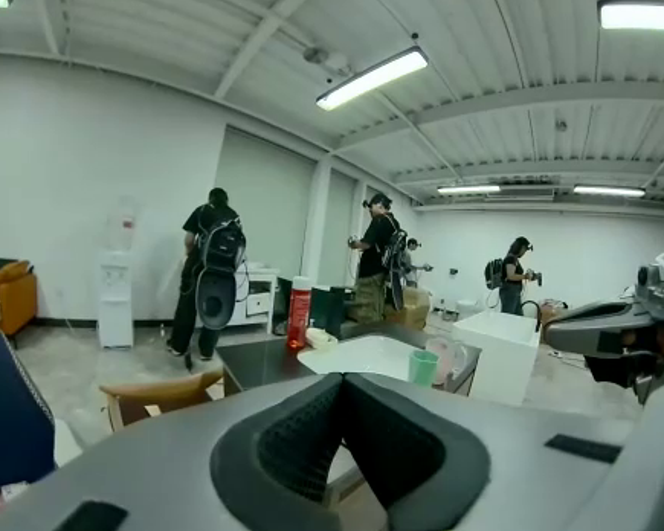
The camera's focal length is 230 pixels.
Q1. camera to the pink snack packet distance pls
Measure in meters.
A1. not found

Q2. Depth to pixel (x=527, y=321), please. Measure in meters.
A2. around 2.12 meters

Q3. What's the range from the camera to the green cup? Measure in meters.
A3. around 0.45 meters

